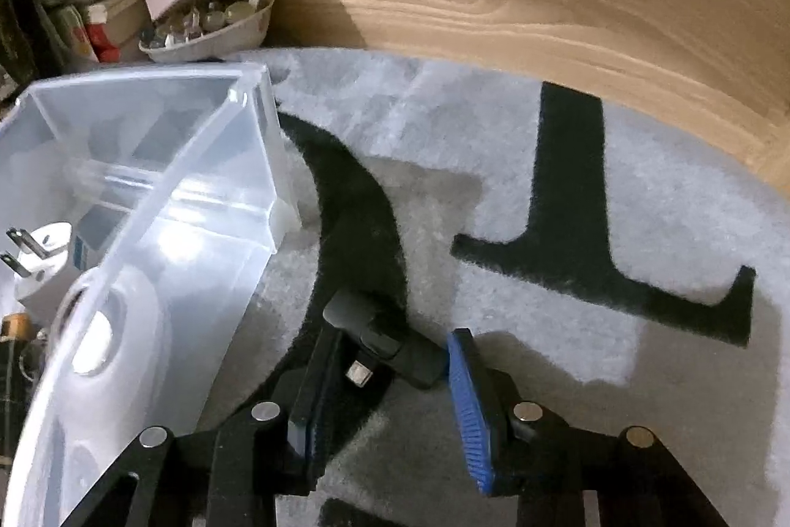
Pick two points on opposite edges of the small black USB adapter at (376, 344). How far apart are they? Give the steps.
True size ≈ 4.2 cm
Edges: (330, 301), (423, 388)
Size in pixels = √((423 − 330)² + (388 − 301)²) = 127 px
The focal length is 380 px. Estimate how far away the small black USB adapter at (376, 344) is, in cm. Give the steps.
Distance from the camera = focal length × true size ÷ size in pixels = 380 × 4.2 ÷ 127 = 12.6 cm
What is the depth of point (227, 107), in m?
0.09
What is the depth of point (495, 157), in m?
0.18
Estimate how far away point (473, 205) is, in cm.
16.2
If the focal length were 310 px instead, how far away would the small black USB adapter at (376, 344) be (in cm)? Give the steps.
Distance from the camera = focal length × true size ÷ size in pixels = 310 × 4.2 ÷ 127 = 10.3 cm
